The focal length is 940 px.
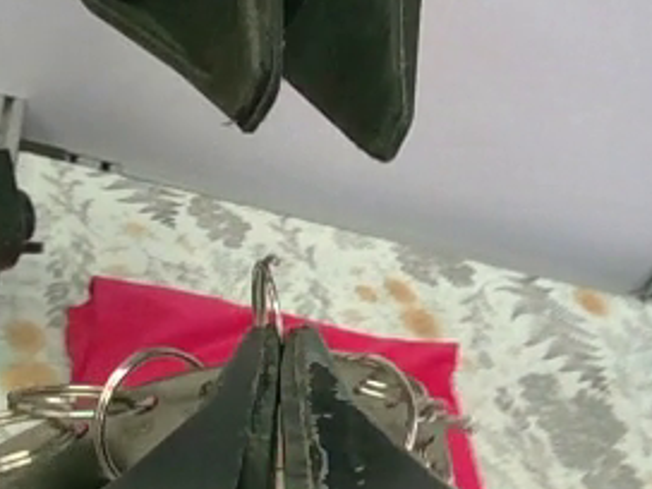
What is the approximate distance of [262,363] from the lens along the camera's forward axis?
0.126 metres

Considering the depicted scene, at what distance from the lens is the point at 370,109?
8.14 inches

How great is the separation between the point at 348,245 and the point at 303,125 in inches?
4.91

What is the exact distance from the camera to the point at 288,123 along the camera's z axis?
0.893 m

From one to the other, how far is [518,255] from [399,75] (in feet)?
2.825

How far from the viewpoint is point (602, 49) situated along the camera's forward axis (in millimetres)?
884

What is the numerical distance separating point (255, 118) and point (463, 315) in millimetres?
698

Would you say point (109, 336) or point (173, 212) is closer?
point (109, 336)

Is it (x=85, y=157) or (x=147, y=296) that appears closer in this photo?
(x=147, y=296)

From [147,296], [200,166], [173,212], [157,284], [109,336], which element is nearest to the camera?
[109,336]

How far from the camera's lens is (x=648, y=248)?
1.060 meters

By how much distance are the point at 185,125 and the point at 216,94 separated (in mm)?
702

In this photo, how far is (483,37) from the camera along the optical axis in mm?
858

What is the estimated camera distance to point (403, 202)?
970 millimetres

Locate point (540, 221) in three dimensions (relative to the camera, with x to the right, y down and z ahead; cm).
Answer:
(22.8, -2.5, 101.2)

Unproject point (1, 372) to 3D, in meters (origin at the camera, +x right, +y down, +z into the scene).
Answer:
(-0.210, 0.083, 0.599)

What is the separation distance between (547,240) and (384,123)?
862 millimetres

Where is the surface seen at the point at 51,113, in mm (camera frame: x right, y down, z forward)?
(-251, -120, 846)

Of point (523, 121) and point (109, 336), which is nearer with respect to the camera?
point (109, 336)

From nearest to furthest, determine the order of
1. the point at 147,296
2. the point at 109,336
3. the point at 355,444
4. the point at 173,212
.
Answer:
the point at 355,444 → the point at 109,336 → the point at 147,296 → the point at 173,212

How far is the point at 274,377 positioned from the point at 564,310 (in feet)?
2.790

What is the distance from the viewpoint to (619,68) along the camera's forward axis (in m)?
0.901

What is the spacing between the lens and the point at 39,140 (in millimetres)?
861
